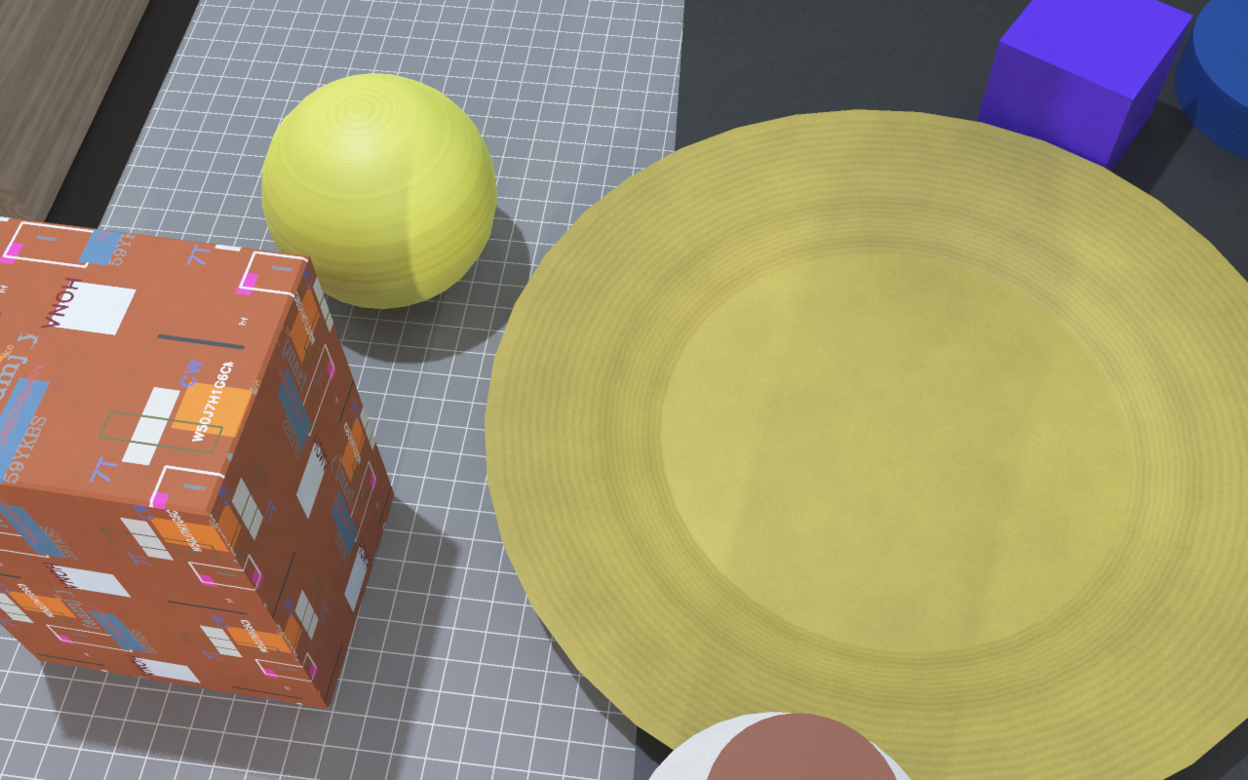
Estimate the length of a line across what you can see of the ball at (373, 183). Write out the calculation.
Actual span ≈ 6.4 cm
Opposite edges: (294, 109), (467, 270)
Span in the image = √((467 - 294)² + (270 - 109)²) = 236 px
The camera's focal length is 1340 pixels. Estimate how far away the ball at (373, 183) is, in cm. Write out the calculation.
Distance from the camera = focal length · actual span / span in the image = 1340 · 6.4 / 236 = 36.3 cm
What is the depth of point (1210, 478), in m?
0.351
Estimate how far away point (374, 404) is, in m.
0.385
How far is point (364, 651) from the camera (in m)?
0.344
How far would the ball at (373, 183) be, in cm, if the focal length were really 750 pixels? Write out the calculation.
Distance from the camera = focal length · actual span / span in the image = 750 · 6.4 / 236 = 20.3 cm
